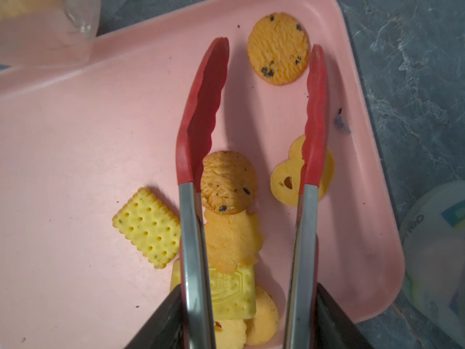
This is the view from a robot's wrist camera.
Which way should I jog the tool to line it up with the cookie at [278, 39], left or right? right
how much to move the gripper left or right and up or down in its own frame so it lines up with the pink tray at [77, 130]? left by 0.122 metres, then up by 0.052 metres
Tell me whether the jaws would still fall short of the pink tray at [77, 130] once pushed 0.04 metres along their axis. yep
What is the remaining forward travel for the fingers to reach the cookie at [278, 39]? 0.102 metres
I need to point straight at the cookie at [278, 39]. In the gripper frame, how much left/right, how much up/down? right by 0.018 metres, then up by 0.104 metres
